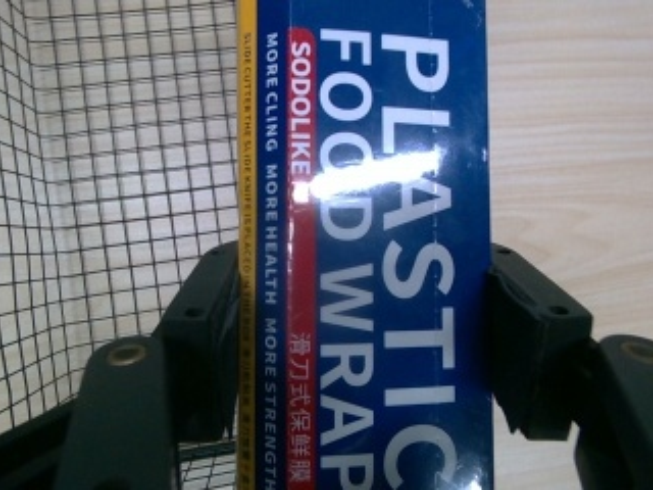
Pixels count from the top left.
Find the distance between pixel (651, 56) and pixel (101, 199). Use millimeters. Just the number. 349
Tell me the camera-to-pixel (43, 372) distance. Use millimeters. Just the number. 239
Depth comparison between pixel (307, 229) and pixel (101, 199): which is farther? pixel (101, 199)
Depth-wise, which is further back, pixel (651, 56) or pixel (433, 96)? pixel (651, 56)
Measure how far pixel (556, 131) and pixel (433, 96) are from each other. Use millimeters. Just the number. 226
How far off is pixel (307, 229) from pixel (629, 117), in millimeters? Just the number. 290
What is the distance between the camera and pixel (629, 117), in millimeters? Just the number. 284
